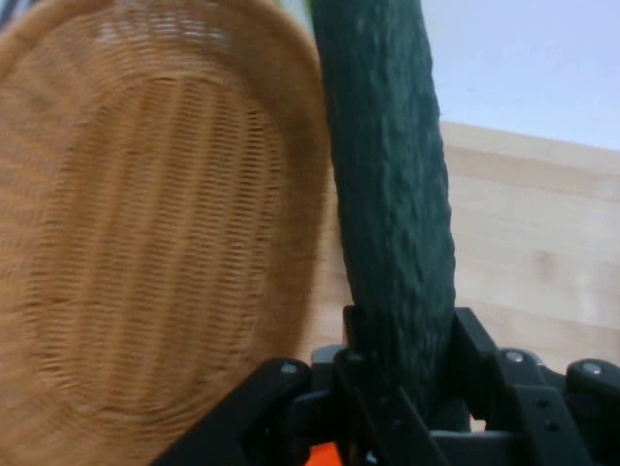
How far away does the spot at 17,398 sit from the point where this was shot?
401 millimetres
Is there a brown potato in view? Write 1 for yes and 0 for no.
0
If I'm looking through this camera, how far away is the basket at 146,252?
433 millimetres
